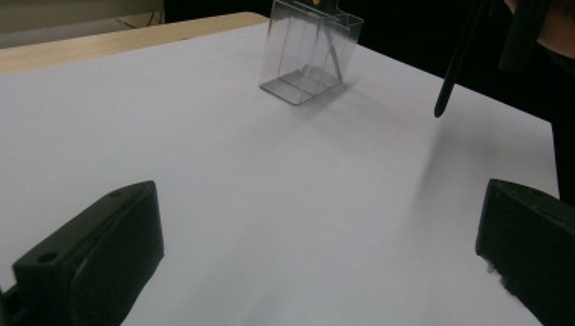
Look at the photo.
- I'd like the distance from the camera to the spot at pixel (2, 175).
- I'd estimate 8.6 in.
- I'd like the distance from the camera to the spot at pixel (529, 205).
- I'd estimate 2.7 in.
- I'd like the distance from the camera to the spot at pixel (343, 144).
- I'd estimate 13.6 in.
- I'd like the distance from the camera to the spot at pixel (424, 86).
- I'd estimate 20.9 in.
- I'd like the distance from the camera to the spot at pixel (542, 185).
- I'd estimate 14.6 in.
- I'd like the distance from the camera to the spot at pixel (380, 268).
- I'd estimate 9.0 in.
